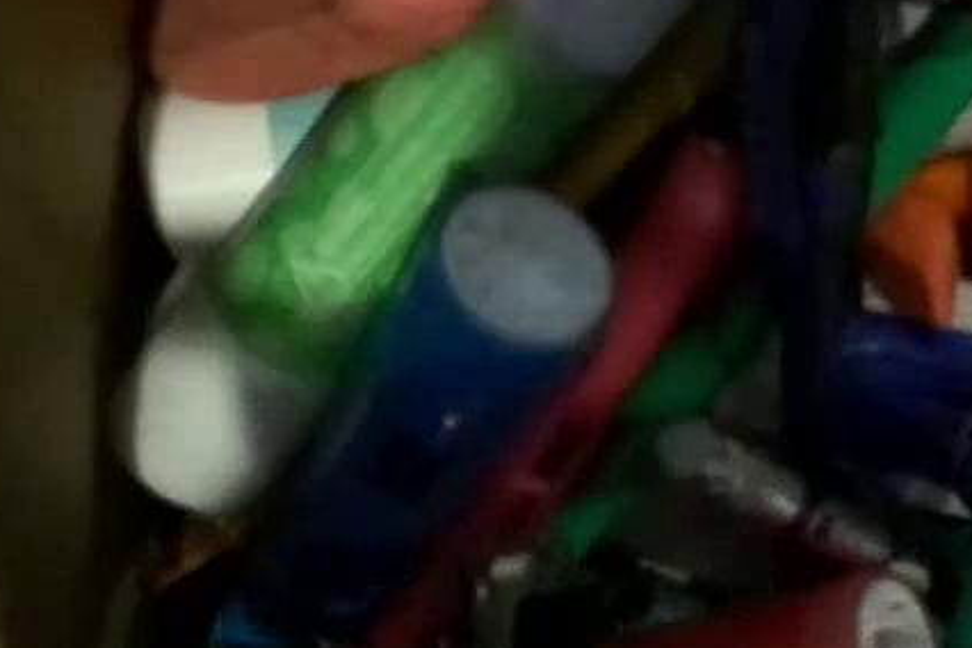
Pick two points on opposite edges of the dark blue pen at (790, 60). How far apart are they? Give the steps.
Physical size ≈ 1.2 cm
Endpoints: (743, 59), (875, 64)
Size in the image = sqrt((875 - 743)^2 + (64 - 59)^2) = 132 px
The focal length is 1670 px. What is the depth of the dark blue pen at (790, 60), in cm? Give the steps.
Distance from the camera = focal length * physical size / size in the image = 1670 * 1.2 / 132 = 15.2 cm
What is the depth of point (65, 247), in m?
0.150
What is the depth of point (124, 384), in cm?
17.8
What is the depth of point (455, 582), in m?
0.180
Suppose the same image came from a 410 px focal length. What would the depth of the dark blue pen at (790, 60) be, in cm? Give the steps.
Distance from the camera = focal length * physical size / size in the image = 410 * 1.2 / 132 = 3.7 cm
